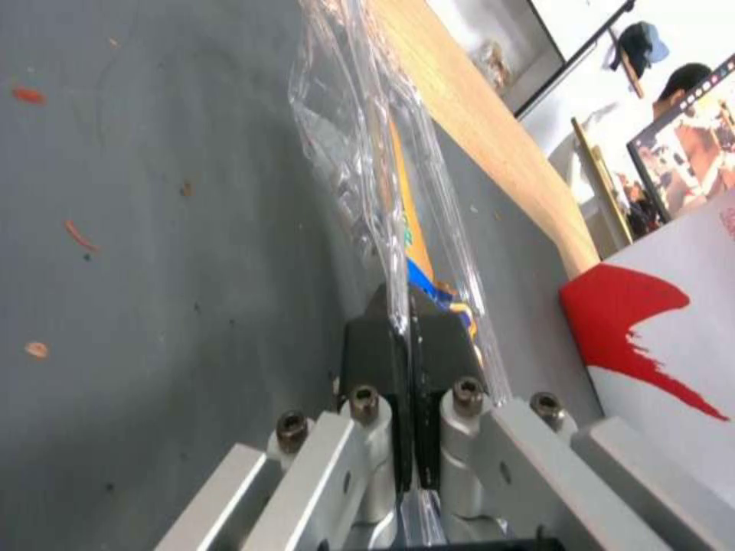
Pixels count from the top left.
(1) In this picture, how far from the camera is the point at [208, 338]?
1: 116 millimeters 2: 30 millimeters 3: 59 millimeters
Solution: 1
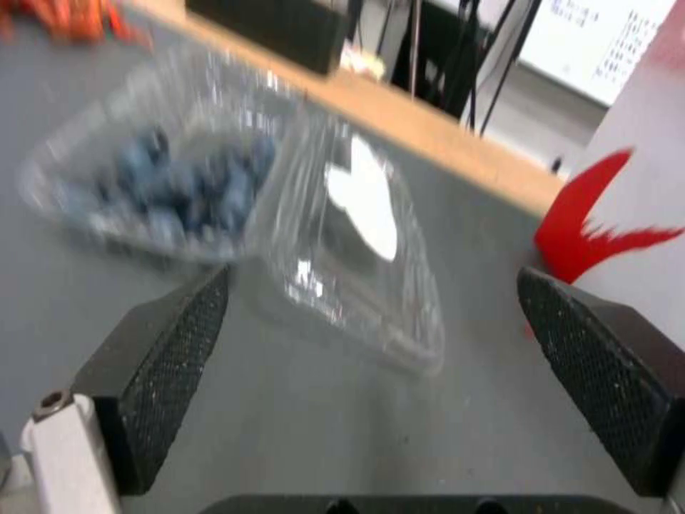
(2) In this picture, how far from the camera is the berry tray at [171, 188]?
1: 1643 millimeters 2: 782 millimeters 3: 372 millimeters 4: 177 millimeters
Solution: 4
